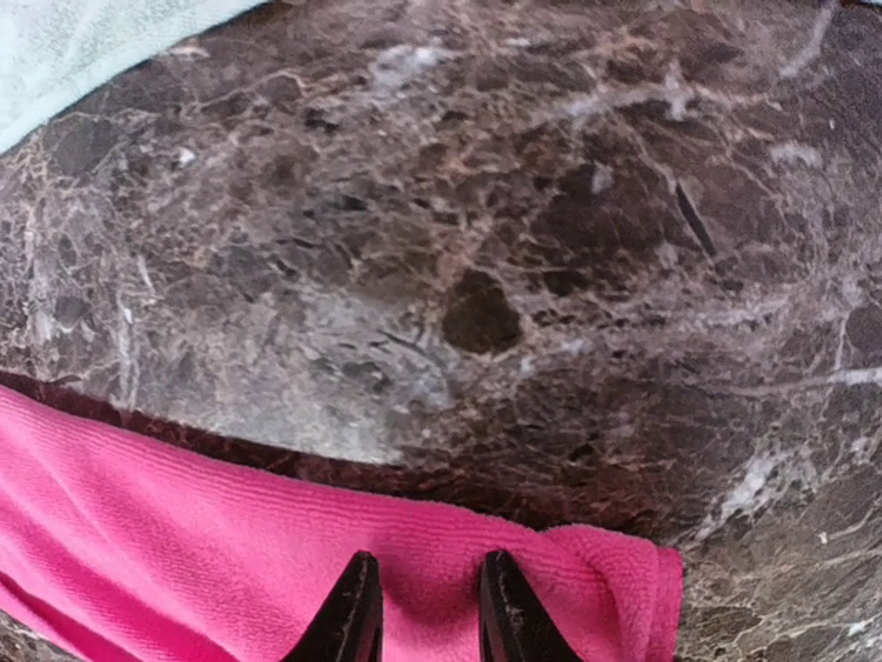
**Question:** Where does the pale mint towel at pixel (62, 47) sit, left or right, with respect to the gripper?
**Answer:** left

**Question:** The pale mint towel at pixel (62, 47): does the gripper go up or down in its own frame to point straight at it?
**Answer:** up

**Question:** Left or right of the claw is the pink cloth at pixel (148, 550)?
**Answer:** left

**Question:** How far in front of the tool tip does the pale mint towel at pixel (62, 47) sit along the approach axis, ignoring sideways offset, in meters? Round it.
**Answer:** 0.06 meters

